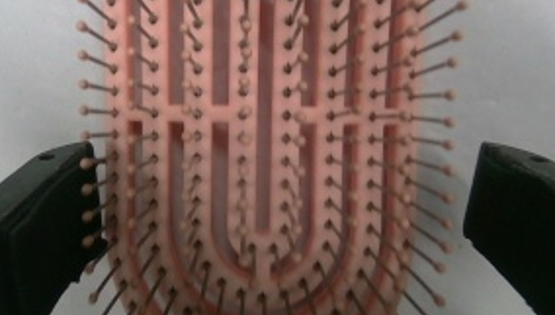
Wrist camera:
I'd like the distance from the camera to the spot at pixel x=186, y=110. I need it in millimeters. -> about 89 millimetres
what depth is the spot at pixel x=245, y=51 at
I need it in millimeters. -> about 87 millimetres
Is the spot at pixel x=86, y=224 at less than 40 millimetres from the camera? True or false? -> false
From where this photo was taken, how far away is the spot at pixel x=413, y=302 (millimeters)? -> about 113 millimetres
